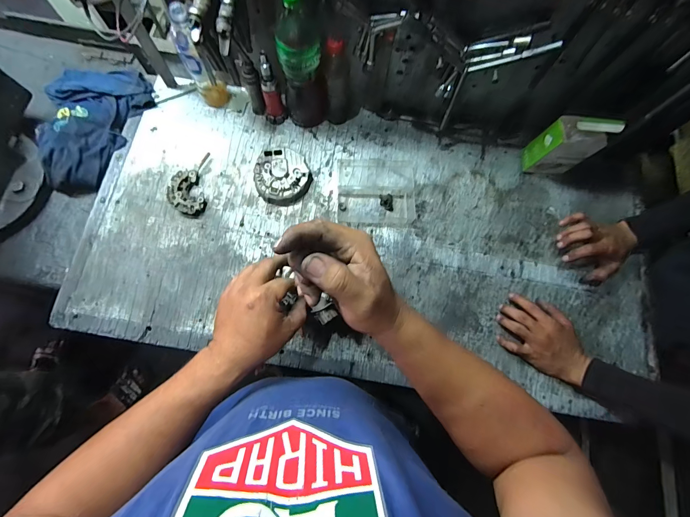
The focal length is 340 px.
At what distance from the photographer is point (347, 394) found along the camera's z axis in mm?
411

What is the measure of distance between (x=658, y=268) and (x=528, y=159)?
12.80 inches

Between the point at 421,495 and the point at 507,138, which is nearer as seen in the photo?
the point at 421,495

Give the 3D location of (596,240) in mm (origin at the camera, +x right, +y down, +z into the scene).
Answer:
(461, -32, 616)

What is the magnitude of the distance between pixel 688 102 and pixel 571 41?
281 mm

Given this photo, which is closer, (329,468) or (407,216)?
(329,468)

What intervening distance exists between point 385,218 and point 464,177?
7.95 inches

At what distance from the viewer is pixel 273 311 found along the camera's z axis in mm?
411

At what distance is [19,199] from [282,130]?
1.797 ft

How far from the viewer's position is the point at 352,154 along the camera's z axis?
736 mm

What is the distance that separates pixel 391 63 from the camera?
0.643 metres

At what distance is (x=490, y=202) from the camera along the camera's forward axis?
717 mm

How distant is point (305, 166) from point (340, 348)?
0.371 meters

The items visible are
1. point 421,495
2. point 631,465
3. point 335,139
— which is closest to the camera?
point 421,495

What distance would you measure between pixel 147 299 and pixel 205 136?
14.37 inches

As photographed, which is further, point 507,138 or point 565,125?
point 507,138

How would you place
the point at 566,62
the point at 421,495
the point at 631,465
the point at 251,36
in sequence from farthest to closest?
the point at 631,465 → the point at 251,36 → the point at 566,62 → the point at 421,495

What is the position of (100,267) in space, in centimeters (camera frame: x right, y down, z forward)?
(-47.2, 1.8, 65.1)

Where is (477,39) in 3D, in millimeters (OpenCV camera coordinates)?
(210, -348, 533)

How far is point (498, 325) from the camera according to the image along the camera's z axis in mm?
641

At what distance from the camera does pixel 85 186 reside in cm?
70.4

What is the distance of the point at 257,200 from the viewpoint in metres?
0.698

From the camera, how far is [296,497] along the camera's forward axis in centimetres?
26.1
